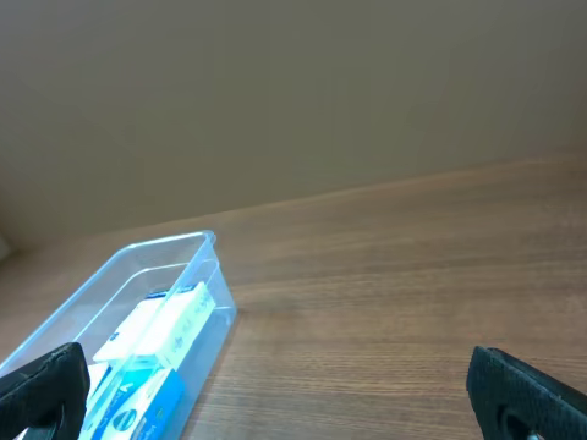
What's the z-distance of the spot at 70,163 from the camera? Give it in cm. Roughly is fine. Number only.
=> 77
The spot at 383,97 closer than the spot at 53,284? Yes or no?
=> Yes
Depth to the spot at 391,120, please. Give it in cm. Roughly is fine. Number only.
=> 57
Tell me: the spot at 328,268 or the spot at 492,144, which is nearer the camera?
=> spot at 328,268
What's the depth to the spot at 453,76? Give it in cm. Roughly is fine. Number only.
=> 52
